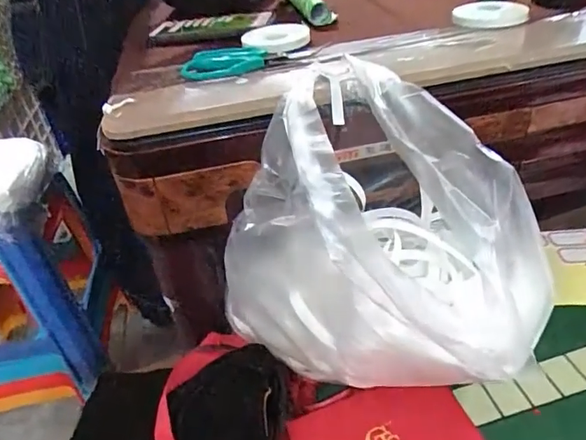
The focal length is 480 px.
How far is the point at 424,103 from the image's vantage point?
1.206 feet

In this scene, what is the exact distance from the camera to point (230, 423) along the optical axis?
17.44 inches

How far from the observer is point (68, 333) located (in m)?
0.93

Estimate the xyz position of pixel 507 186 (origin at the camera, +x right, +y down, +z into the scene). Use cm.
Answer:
(13.5, -2.1, 30.4)

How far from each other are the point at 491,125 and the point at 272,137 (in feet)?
0.77

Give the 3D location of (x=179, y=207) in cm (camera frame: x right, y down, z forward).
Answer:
(-10.9, -1.3, 46.2)

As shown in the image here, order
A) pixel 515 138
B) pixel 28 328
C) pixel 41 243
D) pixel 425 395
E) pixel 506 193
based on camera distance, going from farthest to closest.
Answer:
pixel 28 328, pixel 41 243, pixel 515 138, pixel 425 395, pixel 506 193

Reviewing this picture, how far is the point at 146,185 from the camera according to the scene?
1.473ft

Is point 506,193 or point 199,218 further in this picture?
point 199,218

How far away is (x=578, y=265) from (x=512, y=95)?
0.783 feet

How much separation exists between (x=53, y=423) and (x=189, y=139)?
0.94 metres

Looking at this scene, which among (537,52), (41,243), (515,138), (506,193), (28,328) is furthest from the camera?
(28,328)

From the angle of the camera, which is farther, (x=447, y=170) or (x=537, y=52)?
(x=537, y=52)

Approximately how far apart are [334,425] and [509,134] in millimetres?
346

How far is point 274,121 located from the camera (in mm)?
425

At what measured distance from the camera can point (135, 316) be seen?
118.9 cm

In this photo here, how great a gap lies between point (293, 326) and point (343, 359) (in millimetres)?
58

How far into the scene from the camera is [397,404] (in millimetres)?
416

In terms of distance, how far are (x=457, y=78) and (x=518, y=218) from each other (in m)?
0.20

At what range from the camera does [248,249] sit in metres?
0.41

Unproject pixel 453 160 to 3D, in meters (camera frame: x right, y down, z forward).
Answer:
(0.108, -0.040, 0.324)

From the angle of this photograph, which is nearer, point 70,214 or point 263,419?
point 263,419

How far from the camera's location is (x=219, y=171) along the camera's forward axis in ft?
1.49
